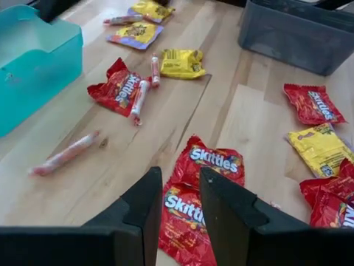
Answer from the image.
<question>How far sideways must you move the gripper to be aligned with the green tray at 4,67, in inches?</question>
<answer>left: 9.8 in</answer>
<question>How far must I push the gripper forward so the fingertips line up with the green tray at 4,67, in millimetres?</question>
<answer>about 278 mm</answer>
